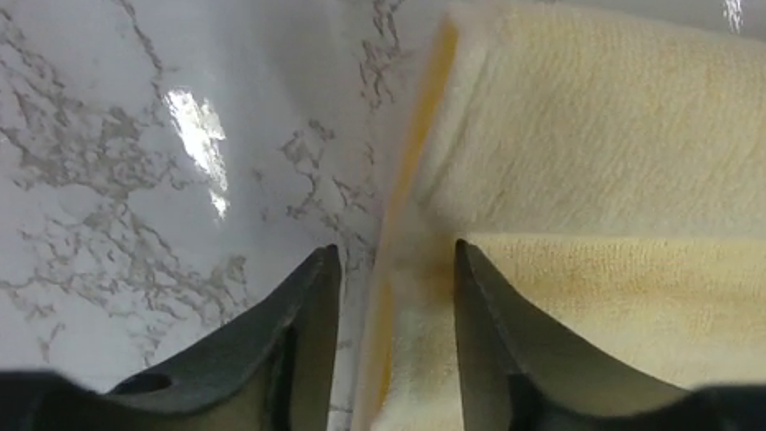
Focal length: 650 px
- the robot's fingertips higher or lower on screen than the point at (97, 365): higher
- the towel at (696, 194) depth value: 14.3 cm
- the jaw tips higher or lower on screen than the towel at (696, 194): lower
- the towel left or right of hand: right
